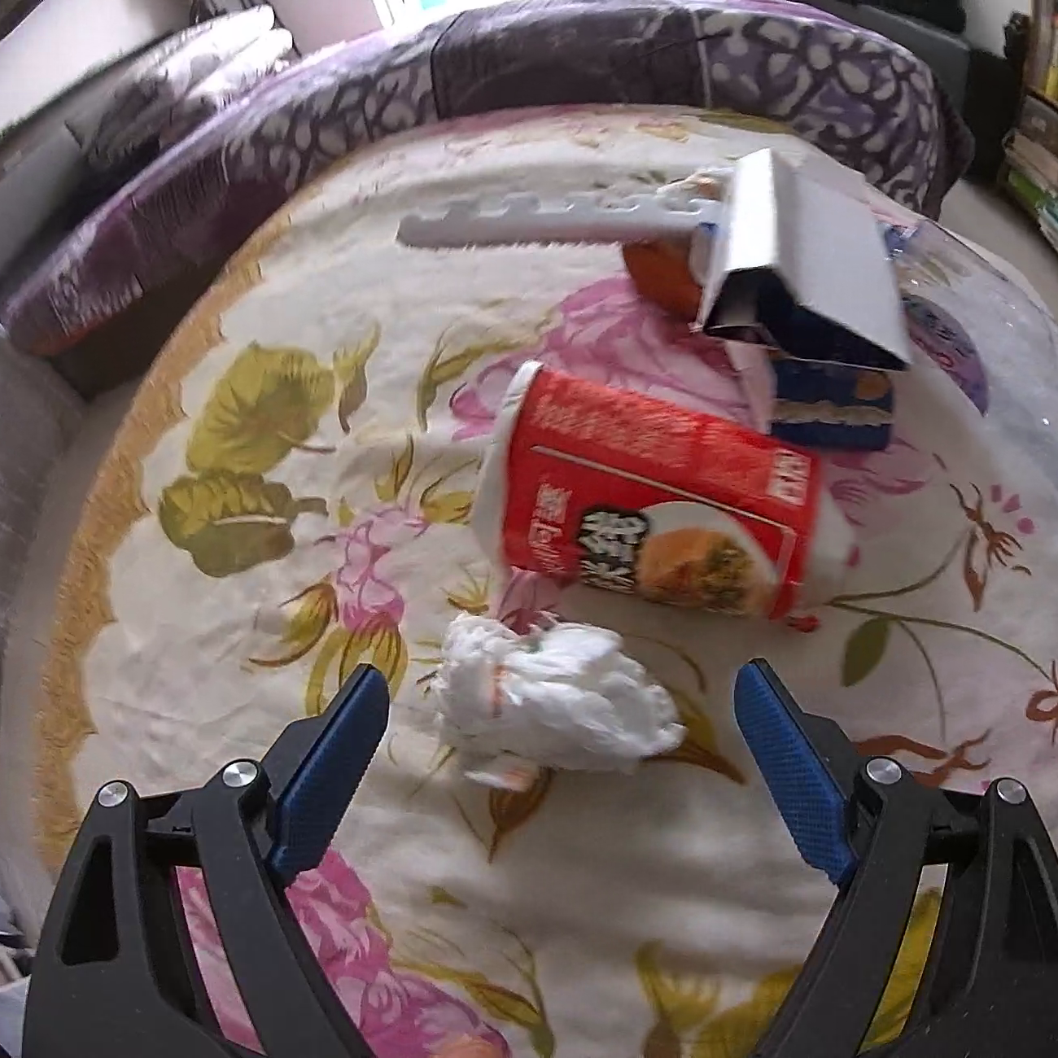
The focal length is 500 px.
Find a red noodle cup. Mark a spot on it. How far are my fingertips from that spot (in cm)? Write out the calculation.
Where the fingertips would meet: pixel (561, 670), depth ≈ 13.1 cm
Red noodle cup: pixel (654, 505), depth ≈ 12.2 cm
Ahead = object depth − fingertip depth = 12.2 − 13.1 = -0.9 cm
Right of the fingertips ≈ 2.3 cm
Down from the fingertips ≈ -4.3 cm
Distance = √(ahead² + right² + down²) = √((-0.9)² + 2.3² + (-4.3)²) = 5.0 cm
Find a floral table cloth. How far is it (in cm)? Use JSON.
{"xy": [247, 570], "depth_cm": 17.4}
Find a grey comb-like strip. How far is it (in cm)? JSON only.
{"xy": [548, 225], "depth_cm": 18.3}
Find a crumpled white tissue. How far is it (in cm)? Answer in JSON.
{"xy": [557, 701], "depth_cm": 10.2}
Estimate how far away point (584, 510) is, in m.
0.126
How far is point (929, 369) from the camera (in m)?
0.166
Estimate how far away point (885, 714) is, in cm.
12.1
